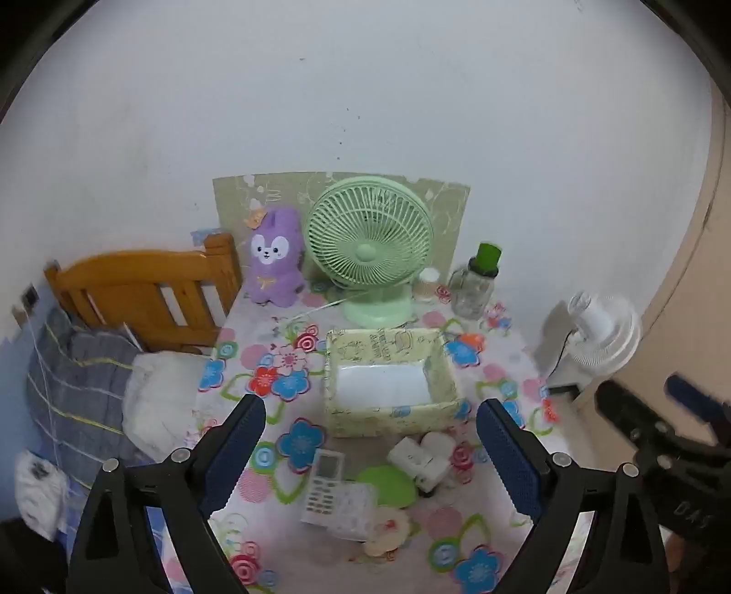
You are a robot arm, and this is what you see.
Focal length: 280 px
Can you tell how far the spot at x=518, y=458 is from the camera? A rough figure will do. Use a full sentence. The depth of the spot at x=518, y=458 is 7 centimetres.
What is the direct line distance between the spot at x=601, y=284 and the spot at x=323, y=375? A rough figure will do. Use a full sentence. A straight line from the spot at x=601, y=284 to the spot at x=323, y=375 would be 102 centimetres long.
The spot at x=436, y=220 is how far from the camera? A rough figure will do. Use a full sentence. The estimated depth of the spot at x=436, y=220 from the camera is 63 centimetres.
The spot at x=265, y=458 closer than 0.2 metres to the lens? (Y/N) N
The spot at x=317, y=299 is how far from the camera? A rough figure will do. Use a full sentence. The z-distance from the camera to the spot at x=317, y=299 is 67 centimetres.
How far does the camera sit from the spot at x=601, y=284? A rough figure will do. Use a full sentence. The depth of the spot at x=601, y=284 is 78 centimetres.
